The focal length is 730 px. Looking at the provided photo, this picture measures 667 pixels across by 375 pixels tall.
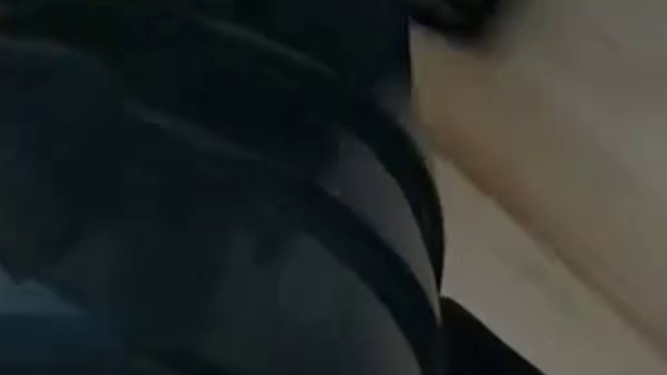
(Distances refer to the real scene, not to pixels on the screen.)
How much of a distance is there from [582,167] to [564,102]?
2.5cm

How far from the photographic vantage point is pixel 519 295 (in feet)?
0.961

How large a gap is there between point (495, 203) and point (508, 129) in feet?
0.099

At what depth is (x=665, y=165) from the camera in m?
0.258

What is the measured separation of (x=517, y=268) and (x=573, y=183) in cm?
4.2

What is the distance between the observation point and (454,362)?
0.268 ft

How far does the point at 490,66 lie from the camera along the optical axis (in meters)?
0.275

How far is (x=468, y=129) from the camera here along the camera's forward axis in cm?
28.4

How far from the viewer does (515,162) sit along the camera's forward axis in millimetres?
280

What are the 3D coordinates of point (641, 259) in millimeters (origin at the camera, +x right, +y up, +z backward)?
(115, -27, -270)

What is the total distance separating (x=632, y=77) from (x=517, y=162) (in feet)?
0.168

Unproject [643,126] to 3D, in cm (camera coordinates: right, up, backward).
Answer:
(11.1, 2.2, -25.8)

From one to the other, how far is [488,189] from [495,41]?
0.188 ft

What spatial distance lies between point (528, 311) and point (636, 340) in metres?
0.042

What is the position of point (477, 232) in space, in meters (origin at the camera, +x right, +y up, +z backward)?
(0.058, -0.018, -0.294)

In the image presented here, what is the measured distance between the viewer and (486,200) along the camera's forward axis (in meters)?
0.289

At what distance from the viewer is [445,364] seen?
83mm

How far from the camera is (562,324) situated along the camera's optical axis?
0.946 ft
